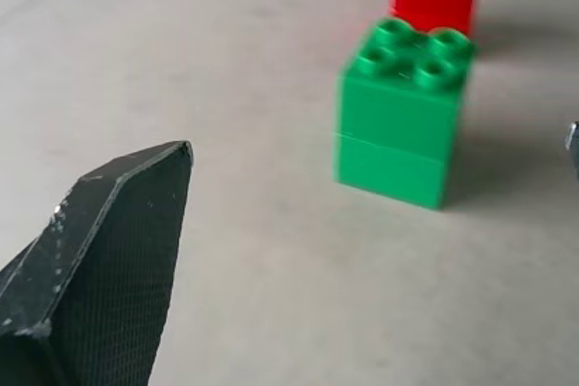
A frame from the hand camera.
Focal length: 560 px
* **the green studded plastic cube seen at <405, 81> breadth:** 3.2 cm.
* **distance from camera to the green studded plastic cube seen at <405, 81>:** 14.7 cm.
